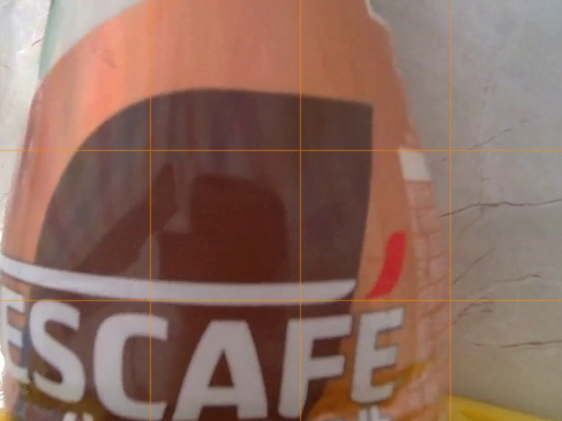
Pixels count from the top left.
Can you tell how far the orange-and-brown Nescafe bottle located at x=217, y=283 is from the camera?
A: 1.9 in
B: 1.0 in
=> A: 1.9 in
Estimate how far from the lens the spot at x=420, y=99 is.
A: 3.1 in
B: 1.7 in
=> A: 3.1 in
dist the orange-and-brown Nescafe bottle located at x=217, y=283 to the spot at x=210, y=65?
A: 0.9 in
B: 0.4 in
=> A: 0.9 in
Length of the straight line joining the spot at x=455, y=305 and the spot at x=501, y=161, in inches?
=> 1.0 in
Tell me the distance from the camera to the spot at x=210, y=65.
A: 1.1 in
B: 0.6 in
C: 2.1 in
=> C: 2.1 in
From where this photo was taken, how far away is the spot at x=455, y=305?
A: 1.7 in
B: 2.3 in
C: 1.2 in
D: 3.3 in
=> D: 3.3 in
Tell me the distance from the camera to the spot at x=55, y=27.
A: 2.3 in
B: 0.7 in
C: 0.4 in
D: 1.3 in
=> A: 2.3 in
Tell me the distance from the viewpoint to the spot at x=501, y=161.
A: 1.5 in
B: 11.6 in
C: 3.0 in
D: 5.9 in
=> C: 3.0 in
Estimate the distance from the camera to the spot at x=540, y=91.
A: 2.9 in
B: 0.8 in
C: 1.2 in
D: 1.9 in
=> A: 2.9 in
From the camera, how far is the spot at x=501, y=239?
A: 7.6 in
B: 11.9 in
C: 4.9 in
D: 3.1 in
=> D: 3.1 in
